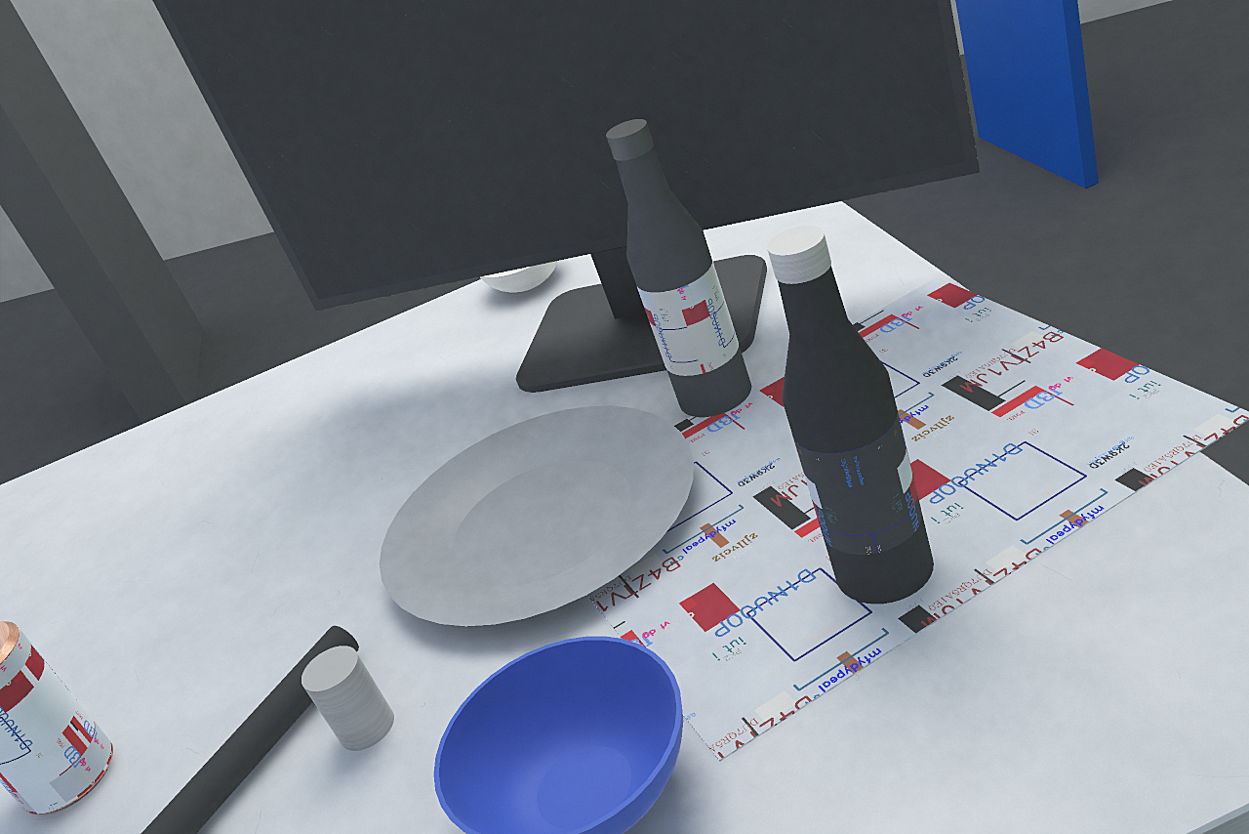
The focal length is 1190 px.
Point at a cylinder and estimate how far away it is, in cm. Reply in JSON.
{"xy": [347, 697], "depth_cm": 72.9}
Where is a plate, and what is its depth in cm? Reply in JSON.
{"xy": [537, 516], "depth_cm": 89.0}
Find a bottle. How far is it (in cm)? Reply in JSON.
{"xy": [677, 282], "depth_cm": 86.9}
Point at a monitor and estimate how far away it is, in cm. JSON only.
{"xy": [522, 120], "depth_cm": 98.9}
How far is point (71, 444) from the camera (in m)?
3.150
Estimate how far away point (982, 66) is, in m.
2.750
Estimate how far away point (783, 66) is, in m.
0.922
